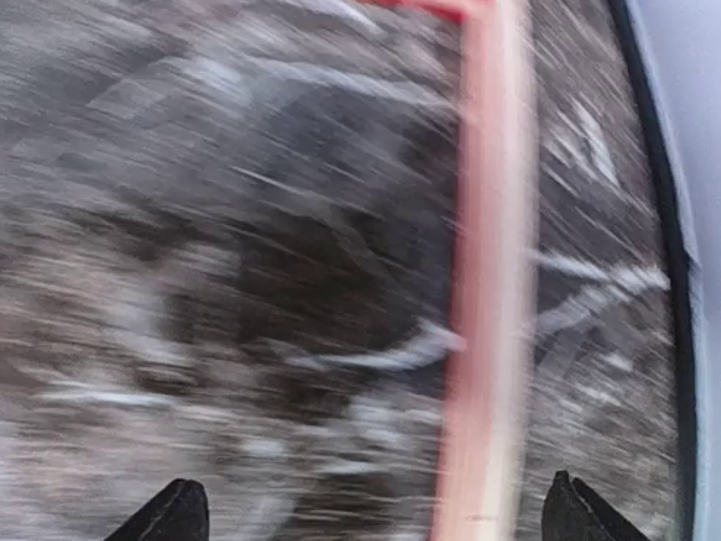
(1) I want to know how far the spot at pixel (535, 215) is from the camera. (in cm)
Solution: 21.3
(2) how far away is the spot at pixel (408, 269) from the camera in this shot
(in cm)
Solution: 19.8
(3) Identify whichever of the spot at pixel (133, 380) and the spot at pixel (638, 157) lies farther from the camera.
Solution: spot at pixel (638, 157)
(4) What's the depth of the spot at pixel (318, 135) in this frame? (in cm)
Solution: 20.1
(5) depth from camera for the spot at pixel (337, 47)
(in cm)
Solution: 21.0
